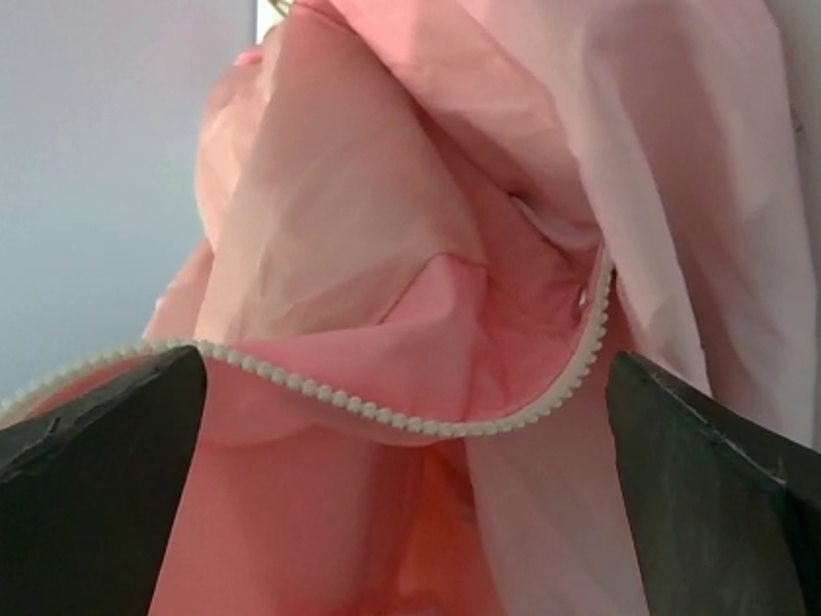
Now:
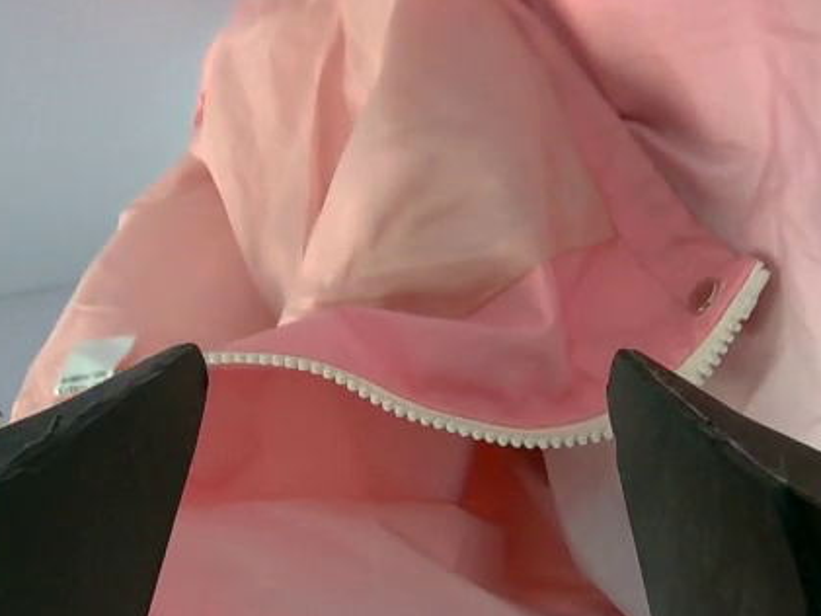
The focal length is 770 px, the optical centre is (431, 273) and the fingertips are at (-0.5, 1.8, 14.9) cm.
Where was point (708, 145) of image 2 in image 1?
[566, 223]
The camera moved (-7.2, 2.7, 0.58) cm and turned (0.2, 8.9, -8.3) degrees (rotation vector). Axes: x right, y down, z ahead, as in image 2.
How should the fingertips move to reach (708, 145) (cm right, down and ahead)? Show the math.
Same point in image 1: (566, 223)
Lens distortion: small
With the camera's turn undone = (566, 223) rotated by (-0.2, -8.9, 8.3) degrees = (451, 238)
Parallax in x = 451 - 708 = -257 px
Pixels from centre = 451 - 431 = 20 px
Depth = (focal length * move right - pixels from centre * move ahead) / parallax = (770 * (-7.2) - 20 * 0.58) / (-257) = (-5544 - 11.6) / (-257) = -5555.6 / (-257) = 21.6 cm
Right of the camera = (x - centre x) * depth / focal length = (708 - 431) * 21.6 / 770 = 7.8 cm
Down from the camera = (y - centre y) * depth / focal length = (145 - 273) * 21.6 / 770 = -3.6 cm
From the fingertips = (right, down, depth) - fingertips = (7.8, -3.6, 21.6) - (-0.5, 1.8, 14.9) = (8.3, -5.4, 6.7) cm
Is that point where the fingertips would close? no
